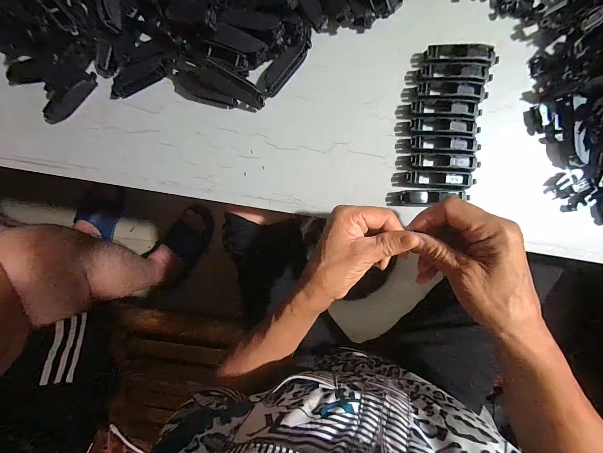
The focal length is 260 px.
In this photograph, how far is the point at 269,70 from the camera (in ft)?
0.954

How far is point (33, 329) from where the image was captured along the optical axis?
0.397 metres

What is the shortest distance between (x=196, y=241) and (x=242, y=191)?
646mm

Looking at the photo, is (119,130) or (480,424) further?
(119,130)

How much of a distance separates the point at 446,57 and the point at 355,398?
0.350m

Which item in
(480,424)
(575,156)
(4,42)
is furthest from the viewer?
(4,42)

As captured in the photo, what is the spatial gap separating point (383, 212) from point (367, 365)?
22.7cm

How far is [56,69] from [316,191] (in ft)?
1.102

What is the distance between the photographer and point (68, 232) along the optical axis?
45.4 centimetres

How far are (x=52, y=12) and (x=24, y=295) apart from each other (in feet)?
1.228

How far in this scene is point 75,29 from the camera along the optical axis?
0.288 meters

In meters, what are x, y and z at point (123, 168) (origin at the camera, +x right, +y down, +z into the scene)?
(-0.217, -0.070, 0.322)

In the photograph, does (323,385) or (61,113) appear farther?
(61,113)

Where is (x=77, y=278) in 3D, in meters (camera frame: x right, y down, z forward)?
(-0.390, 0.090, 0.460)

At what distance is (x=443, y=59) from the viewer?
27.8 centimetres

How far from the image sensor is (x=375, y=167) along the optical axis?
0.986 feet

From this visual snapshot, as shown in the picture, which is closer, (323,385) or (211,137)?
(323,385)

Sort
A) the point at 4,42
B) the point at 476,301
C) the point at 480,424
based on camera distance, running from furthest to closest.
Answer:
the point at 4,42, the point at 480,424, the point at 476,301

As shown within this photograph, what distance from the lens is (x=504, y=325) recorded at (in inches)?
7.56

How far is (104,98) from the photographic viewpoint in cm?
31.6

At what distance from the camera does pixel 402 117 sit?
0.293 m

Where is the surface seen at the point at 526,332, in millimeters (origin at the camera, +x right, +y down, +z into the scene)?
(162, 76, 191)

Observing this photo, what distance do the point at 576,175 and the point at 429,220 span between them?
18.5 cm
